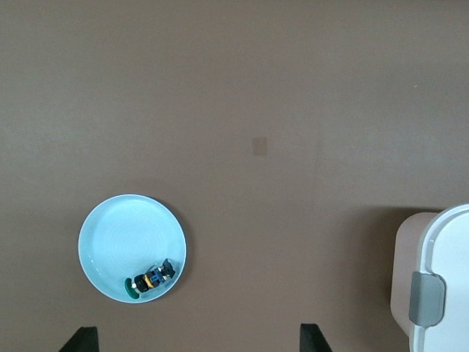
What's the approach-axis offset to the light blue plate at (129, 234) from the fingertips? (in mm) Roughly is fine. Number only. 422
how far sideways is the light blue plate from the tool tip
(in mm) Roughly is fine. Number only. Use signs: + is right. -152
